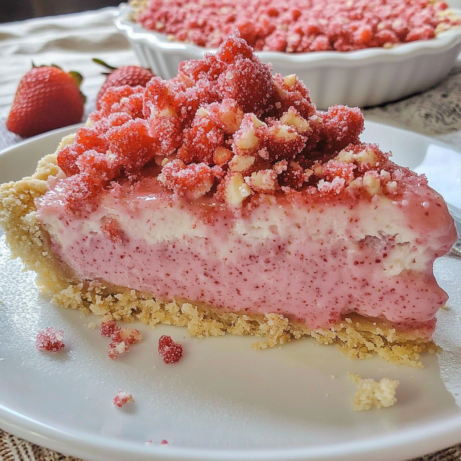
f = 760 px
Input: Give the depth of the crust crumbs at pixel x=373, y=392 relative to the camera.
a: 35.0 cm
b: 19.7 cm
Output: b
Input: Estimate the camera's range to the fresh strawberry at pixel x=46, y=101.
a: 66.8 cm
b: 33.5 cm
Output: b
Input: From the fresh strawberry at pixel x=46, y=101, how far is the crust crumbs at pixel x=373, y=392?
a: 43.2 cm
b: 89.7 cm
c: 10.0 cm
d: 20.8 cm
Output: d
Input: Checking: how far is point x=214, y=325 from my camera right now?
a: 12.9 cm
b: 22.6 cm
Output: b
